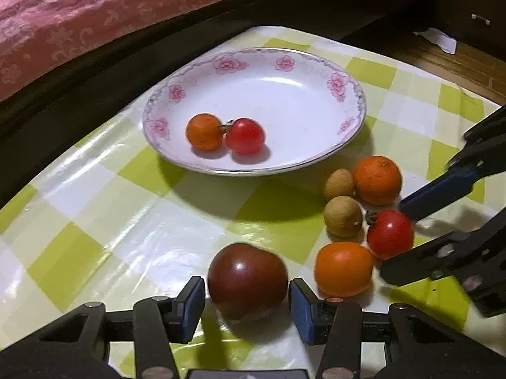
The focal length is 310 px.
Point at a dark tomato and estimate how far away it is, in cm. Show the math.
Position in the image: (248, 280)
Endpoints: (206, 281), (288, 281)
Size in pixels = 288 - 206 = 82 px
Real size ~ 3.8 cm
Distance = focal length * real size / size in pixels = 310 * 3.8 / 82 = 14.4 cm
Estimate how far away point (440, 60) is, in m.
0.878
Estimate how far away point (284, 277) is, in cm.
14.1
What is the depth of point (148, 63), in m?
0.303
